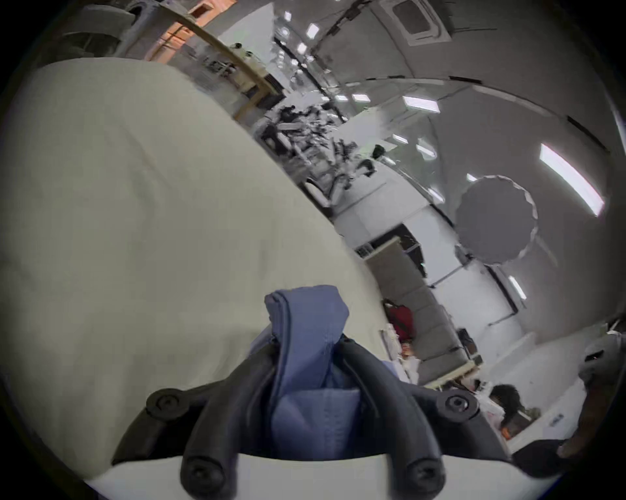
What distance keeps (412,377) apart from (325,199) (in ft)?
8.17

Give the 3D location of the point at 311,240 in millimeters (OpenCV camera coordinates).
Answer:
(-5, -40, 698)

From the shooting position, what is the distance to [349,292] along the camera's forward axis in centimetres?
73.2

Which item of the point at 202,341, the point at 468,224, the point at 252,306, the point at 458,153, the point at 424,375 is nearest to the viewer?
the point at 202,341

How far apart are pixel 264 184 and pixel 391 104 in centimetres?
652.6

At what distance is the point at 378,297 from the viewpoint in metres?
1.20

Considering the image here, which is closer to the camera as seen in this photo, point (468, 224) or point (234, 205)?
point (234, 205)

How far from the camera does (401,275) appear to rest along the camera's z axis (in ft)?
4.25

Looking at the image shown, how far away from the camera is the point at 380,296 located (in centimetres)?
125.6

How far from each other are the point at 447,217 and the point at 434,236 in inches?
42.79

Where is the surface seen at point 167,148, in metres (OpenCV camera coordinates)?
(-0.287, -0.201, 0.253)

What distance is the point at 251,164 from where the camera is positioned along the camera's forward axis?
1.992 feet

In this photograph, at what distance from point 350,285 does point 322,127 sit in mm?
3712

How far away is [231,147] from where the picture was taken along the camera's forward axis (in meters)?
0.53

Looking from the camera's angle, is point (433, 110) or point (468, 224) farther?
point (433, 110)

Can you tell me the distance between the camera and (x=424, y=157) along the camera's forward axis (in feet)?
22.88

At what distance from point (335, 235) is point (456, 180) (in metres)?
8.16

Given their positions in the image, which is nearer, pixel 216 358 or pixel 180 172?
pixel 216 358

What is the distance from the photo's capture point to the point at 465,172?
504.0 centimetres

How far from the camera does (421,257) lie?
450.6 centimetres

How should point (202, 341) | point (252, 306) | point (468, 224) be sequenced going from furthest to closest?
point (468, 224)
point (252, 306)
point (202, 341)

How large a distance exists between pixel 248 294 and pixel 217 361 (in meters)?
0.12

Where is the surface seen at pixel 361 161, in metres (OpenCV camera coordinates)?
(0.707, -1.309, 2.452)
